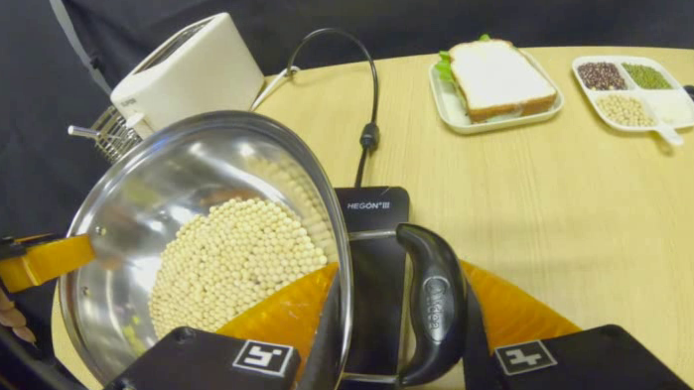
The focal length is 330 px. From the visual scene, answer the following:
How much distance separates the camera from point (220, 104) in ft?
1.339

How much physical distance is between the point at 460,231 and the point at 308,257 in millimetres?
139

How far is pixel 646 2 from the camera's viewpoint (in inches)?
11.70

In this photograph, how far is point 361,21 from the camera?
1.632 ft

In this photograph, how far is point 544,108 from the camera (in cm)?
29.4

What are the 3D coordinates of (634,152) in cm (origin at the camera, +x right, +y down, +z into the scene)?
(30.1, -3.6, 23.4)

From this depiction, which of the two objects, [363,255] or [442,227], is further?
[442,227]

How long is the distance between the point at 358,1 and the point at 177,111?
14.76 inches

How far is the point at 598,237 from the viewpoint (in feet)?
0.694

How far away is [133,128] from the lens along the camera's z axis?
338 millimetres

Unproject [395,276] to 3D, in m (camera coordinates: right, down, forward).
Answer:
(0.028, 0.056, 0.186)

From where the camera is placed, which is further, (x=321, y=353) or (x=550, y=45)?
(x=550, y=45)

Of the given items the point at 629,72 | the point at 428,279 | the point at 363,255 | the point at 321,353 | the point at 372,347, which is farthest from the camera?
the point at 629,72

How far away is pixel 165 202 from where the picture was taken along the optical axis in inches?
10.19

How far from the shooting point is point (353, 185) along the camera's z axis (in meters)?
0.323

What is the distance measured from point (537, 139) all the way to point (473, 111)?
80 mm

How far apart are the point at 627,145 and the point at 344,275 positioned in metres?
0.333
